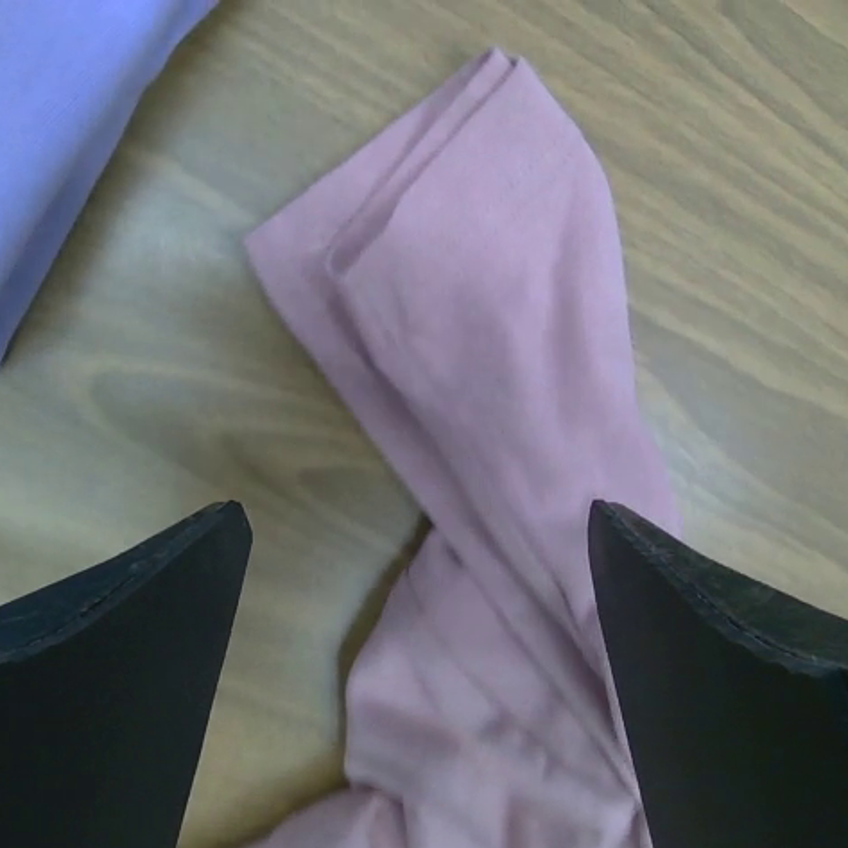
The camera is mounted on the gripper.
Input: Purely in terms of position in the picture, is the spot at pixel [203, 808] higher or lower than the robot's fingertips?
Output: In the picture, the spot at pixel [203, 808] appears lower than the robot's fingertips.
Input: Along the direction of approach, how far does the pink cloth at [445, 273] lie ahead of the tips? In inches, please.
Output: 2.6 inches more.
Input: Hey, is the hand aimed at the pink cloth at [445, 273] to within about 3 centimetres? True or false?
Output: true
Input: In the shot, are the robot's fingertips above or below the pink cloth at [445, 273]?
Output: In the shot, the robot's fingertips are below the pink cloth at [445, 273].
